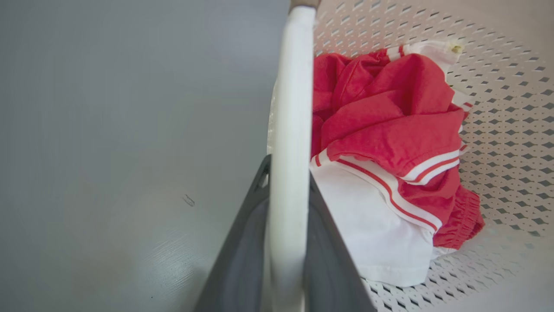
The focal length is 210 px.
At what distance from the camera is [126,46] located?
26.7 centimetres

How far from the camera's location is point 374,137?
0.491ft

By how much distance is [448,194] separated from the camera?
170 millimetres

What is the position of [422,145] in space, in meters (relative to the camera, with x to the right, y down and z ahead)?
(0.107, -0.002, 0.152)

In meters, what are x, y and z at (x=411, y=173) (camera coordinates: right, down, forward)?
(0.097, 0.018, 0.148)

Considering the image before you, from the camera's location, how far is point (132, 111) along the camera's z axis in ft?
0.850

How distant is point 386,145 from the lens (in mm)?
147

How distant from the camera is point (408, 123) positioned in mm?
152

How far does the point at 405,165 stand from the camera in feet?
0.480

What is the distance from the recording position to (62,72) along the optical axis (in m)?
0.252

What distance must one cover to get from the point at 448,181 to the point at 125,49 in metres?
0.385

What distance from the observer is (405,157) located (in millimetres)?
146

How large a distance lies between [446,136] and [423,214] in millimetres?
65

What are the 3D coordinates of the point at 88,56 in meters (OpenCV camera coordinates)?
(-0.239, -0.118, 0.257)
